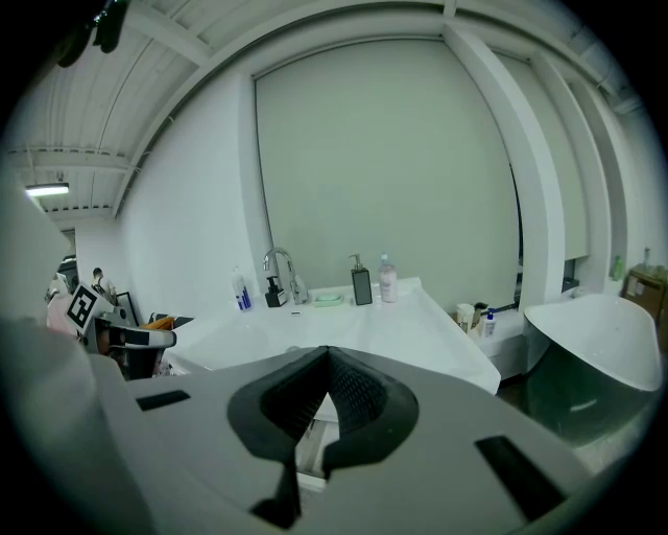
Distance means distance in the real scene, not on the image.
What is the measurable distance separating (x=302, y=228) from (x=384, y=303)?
1.967 ft

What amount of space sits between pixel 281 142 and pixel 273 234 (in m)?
0.59

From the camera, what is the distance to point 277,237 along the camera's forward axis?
2.997 ft

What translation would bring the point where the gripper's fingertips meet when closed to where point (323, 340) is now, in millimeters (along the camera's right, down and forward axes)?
(-16, 135, 291)

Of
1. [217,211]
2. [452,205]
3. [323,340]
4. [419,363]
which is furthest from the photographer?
[217,211]

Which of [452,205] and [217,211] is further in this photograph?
[217,211]

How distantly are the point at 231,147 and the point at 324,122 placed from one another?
58.2 cm

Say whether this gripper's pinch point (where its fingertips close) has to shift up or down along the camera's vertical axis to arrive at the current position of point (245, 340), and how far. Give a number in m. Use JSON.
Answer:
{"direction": "down", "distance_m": 0.171}

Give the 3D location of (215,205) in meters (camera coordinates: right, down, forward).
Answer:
(-0.705, -0.389, 0.791)

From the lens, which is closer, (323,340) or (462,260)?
(323,340)

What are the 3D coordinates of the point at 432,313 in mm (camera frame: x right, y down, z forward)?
(274, 121, 378)

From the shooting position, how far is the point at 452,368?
194 millimetres

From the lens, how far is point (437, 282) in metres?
0.77

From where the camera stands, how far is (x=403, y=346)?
302mm

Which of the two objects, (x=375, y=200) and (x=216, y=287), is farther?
(x=216, y=287)

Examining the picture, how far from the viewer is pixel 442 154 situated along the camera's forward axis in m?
0.62

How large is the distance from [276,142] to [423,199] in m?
0.94

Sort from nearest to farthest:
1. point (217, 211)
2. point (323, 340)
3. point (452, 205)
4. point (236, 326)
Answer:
point (323, 340) < point (236, 326) < point (452, 205) < point (217, 211)

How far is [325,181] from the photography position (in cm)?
79.1

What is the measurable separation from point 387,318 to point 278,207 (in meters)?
0.83

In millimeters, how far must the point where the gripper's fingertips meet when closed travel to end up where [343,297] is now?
524

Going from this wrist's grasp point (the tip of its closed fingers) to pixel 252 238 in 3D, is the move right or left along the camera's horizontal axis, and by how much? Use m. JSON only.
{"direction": "left", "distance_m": 0.425}

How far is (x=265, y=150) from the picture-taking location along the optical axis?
832 mm

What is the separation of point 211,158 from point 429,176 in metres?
1.33

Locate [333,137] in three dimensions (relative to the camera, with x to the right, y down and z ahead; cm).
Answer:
(0.9, -73.7, 72.9)

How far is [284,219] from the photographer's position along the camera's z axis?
34.84 inches

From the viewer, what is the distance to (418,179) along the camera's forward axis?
0.68 metres
